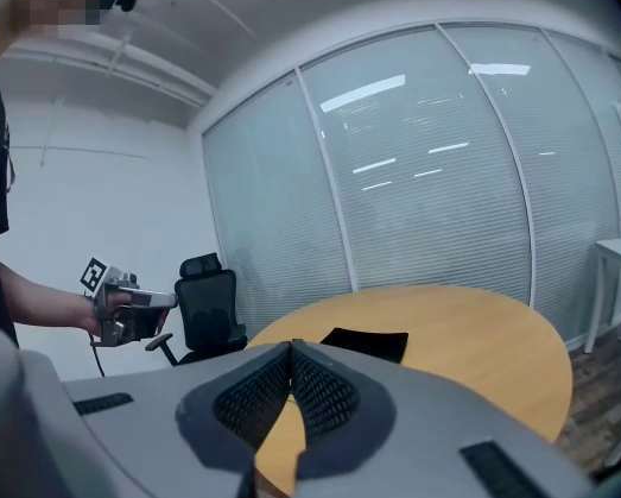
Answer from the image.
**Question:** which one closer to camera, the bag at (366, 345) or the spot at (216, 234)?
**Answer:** bag at (366, 345)

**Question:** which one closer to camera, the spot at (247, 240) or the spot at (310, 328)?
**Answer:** spot at (310, 328)

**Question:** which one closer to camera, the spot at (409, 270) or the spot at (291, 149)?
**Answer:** spot at (409, 270)

